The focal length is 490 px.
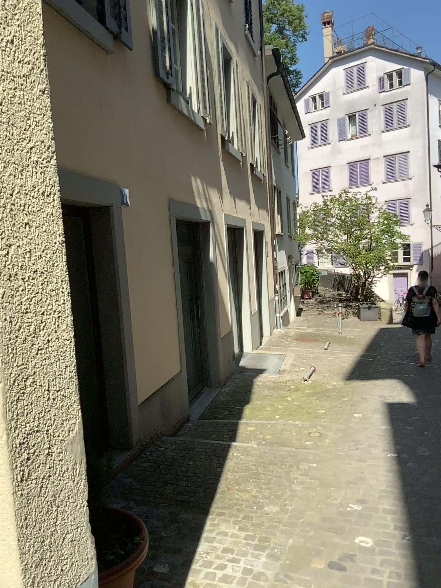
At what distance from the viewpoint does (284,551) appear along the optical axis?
8.84 ft

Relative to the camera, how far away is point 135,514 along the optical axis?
10.4ft

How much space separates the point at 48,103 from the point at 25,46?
0.14m

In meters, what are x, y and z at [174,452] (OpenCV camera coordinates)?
(-0.42, 1.42, 4.34)

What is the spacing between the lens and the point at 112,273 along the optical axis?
3998mm

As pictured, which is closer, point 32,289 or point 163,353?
point 32,289

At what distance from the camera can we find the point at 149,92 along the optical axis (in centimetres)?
497

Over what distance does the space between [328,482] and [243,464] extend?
735 millimetres

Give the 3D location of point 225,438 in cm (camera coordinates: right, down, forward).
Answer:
(4, 142, 475)

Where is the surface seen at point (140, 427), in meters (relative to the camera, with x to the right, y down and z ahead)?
(-0.71, 1.18, 4.28)

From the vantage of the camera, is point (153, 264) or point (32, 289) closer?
point (32, 289)

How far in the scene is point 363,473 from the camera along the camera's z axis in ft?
12.6

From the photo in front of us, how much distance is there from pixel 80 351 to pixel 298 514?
2.10 metres

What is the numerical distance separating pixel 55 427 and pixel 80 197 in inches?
105

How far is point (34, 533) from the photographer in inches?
46.3

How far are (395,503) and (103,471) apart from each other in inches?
81.9

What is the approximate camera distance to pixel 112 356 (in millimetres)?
4059

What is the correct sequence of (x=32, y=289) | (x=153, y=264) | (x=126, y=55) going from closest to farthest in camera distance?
(x=32, y=289) → (x=126, y=55) → (x=153, y=264)

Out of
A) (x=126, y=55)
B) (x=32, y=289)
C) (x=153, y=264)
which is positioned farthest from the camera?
(x=153, y=264)

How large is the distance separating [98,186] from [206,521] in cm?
249

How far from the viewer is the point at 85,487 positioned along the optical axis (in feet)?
4.48

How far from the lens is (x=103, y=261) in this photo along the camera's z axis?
4.00m
